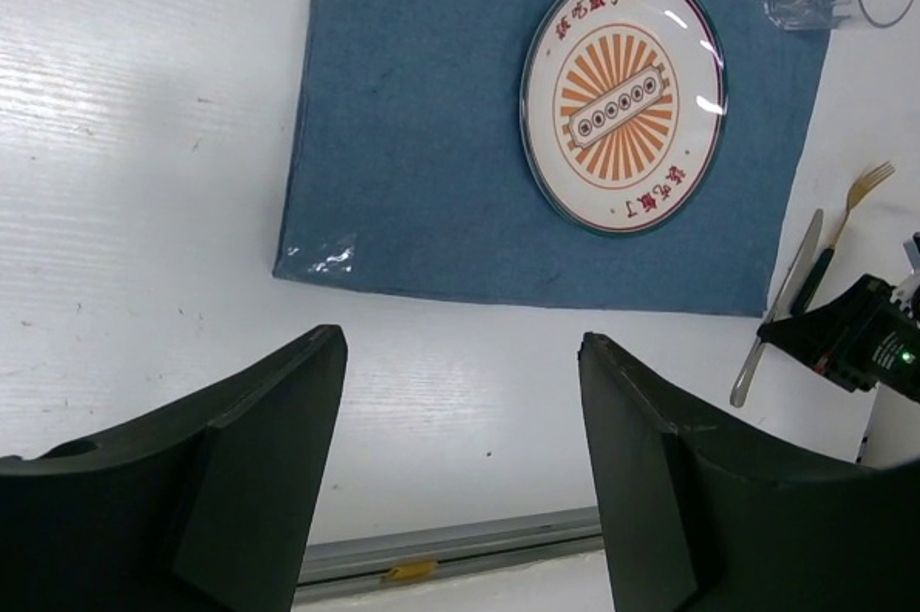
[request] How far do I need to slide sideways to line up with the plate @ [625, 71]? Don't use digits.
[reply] Four inches to the right
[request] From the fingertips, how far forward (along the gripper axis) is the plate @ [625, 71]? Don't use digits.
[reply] Thirteen inches
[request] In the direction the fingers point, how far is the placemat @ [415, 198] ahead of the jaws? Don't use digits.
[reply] Nine inches
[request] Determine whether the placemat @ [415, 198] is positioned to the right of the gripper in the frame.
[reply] Nope
